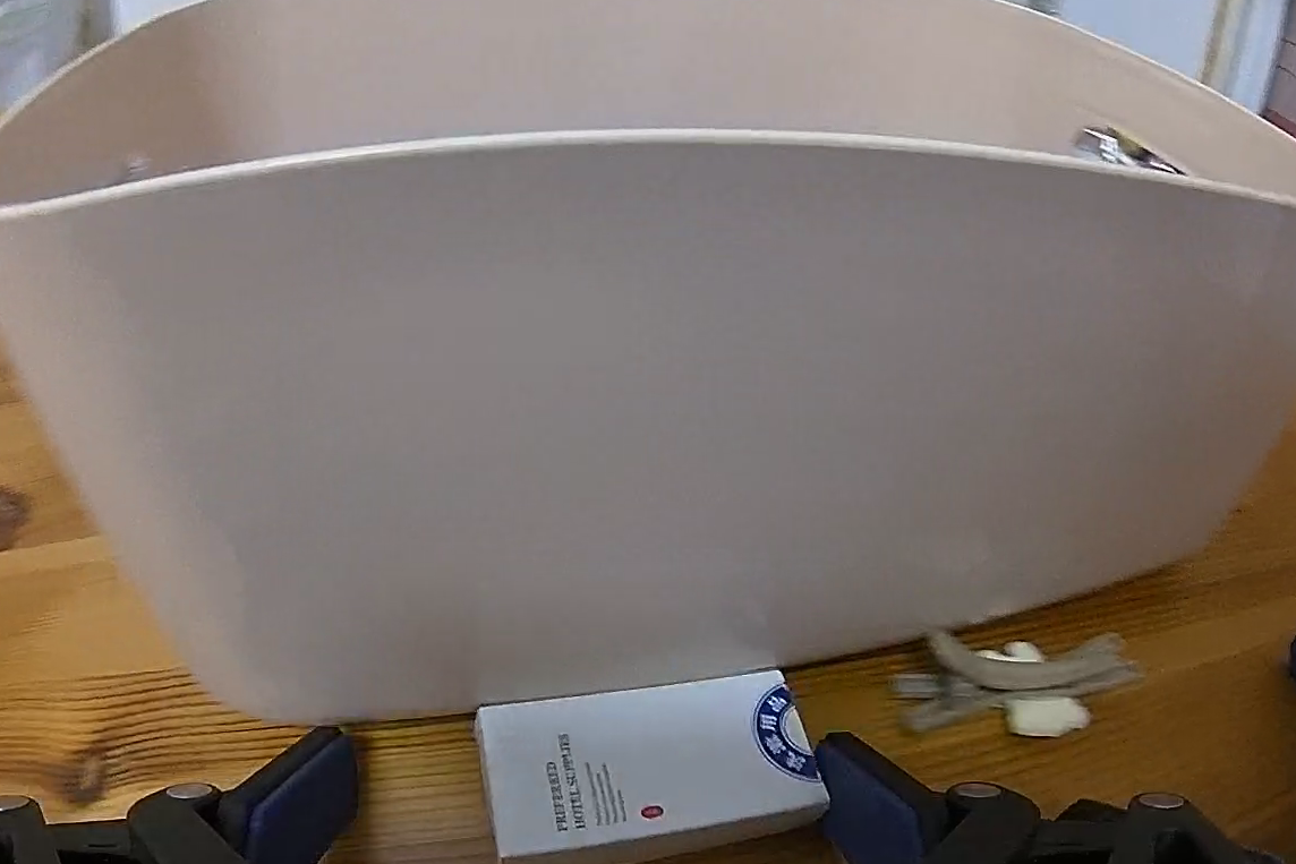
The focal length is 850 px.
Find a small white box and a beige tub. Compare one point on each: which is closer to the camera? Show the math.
Small white box: at (646, 777), depth ≈ 14.5 cm
Beige tub: at (646, 426), depth ≈ 10.7 cm
Depths: 10.7 < 14.5
Closer: beige tub
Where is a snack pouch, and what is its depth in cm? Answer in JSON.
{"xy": [11, 52], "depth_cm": 25.8}
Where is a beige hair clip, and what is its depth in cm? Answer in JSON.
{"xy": [1020, 681], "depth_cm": 16.3}
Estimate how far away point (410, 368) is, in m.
0.094
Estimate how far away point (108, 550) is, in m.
0.203
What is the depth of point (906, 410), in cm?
11.3
